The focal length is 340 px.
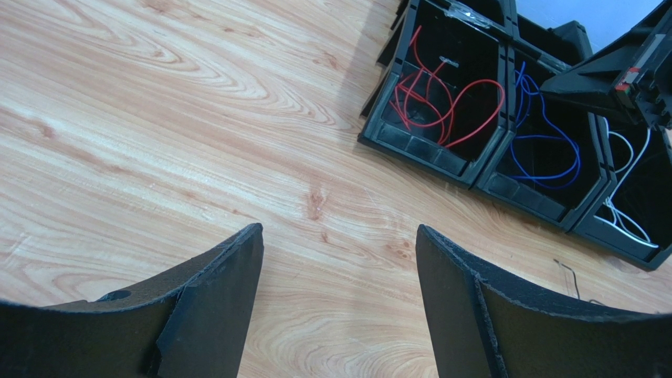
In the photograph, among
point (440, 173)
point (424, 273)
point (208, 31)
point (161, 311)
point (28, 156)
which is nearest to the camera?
point (161, 311)

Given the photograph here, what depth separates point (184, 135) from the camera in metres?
0.29

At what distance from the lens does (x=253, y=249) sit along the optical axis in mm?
132

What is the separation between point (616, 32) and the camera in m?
0.51

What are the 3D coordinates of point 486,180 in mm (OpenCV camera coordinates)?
(140, -11, 326)

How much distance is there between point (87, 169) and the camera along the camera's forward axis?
25.0 centimetres

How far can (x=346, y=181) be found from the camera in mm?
322

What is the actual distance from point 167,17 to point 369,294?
0.33 meters

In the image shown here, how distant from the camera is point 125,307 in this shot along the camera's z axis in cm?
6.1

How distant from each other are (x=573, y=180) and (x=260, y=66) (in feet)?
1.15

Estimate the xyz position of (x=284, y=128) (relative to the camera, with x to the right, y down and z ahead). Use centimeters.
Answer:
(-5.4, -6.0, 32.5)

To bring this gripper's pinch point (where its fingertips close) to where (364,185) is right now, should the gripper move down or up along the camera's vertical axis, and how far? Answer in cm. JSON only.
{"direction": "up", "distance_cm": 2.5}

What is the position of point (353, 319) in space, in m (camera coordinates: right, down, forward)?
(0.010, 0.101, 0.268)

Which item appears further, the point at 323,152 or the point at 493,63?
the point at 493,63

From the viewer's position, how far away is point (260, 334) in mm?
242

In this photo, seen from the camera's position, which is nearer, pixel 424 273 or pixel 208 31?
pixel 424 273

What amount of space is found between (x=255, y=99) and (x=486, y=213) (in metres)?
0.27

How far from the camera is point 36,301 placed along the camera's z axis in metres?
0.21

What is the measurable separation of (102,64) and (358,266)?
279mm

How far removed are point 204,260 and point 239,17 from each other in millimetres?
347

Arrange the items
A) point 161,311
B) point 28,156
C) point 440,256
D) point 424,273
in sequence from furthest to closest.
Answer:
point 28,156
point 424,273
point 440,256
point 161,311

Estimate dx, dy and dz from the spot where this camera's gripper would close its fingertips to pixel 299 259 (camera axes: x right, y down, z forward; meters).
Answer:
(-0.032, 0.035, 0.126)

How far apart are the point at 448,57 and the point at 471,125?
0.341ft

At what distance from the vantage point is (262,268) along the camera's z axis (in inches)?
10.31

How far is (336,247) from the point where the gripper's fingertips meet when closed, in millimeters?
144

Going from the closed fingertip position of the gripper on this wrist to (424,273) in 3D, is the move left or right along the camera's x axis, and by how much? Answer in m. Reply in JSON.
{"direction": "right", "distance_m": 0.033}

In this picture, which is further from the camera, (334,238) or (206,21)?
(206,21)
